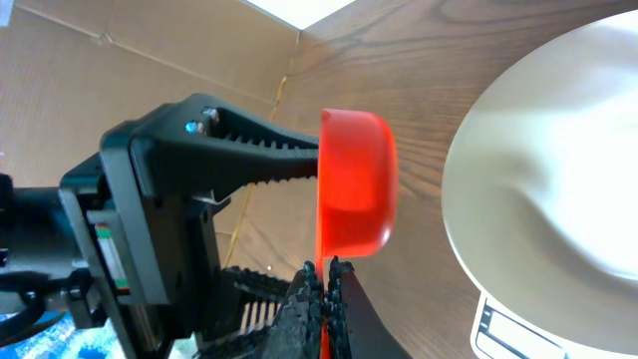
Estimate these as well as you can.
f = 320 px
Query: If I'm looking through this camera, how far away is the point at (174, 248)? I need it in cm. Round it. Spell it out.
Result: Thirteen centimetres
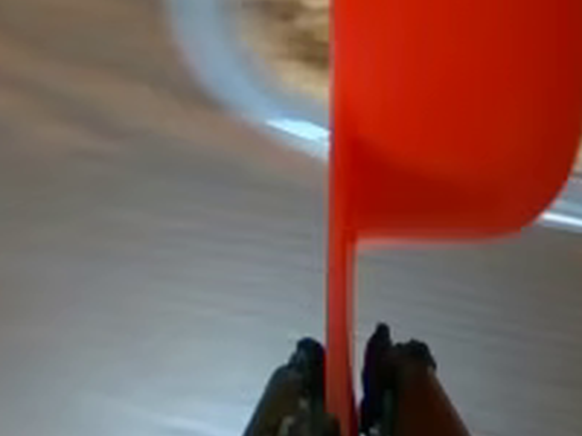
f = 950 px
Query: If I'm looking through this camera, how far away is the point at (155, 21)? I need it in cm. Round it. Spell it out.
Result: Thirty centimetres
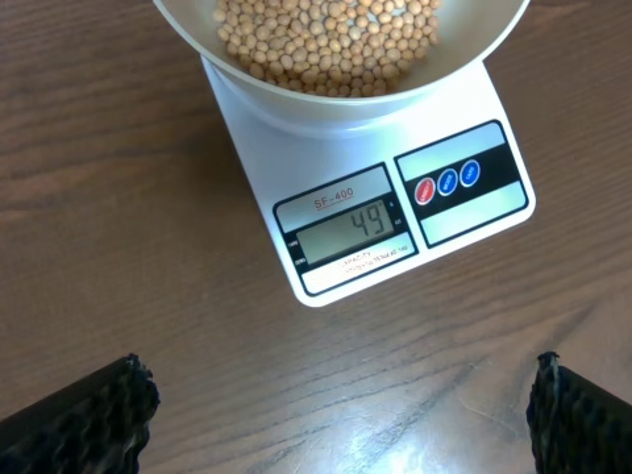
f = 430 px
Query: If I'm looking through this camera, how far away is the point at (232, 381)? I need it in cm. Round it. Spell it out.
Result: Twenty-five centimetres
